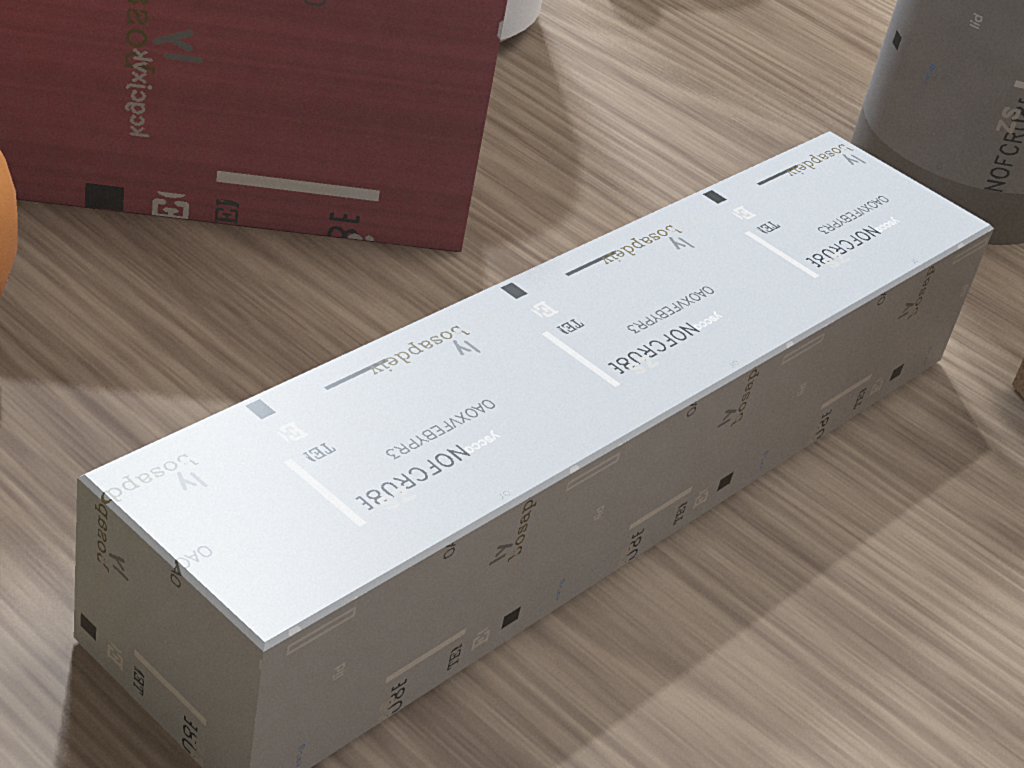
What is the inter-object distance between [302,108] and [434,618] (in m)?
0.133

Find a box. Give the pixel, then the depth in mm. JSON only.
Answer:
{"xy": [504, 453], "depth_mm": 284}

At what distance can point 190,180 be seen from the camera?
1.232ft

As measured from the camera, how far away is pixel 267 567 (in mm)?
255

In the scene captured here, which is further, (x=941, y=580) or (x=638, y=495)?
(x=941, y=580)

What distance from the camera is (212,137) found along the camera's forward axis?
369mm

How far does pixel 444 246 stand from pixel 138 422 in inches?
3.49

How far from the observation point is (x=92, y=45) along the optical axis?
0.355m

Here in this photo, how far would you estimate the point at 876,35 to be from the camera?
0.513m

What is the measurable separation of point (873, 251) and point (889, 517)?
52 millimetres

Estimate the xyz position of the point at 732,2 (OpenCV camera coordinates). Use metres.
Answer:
(0.064, -0.110, 0.514)

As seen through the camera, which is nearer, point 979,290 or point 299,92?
point 299,92

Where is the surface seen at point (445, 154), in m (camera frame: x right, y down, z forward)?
(-0.014, -0.048, 0.374)

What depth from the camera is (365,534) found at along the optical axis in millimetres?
264

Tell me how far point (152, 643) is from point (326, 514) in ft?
0.107

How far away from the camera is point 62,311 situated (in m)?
0.351

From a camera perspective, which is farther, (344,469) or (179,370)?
(179,370)

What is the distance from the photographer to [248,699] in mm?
252
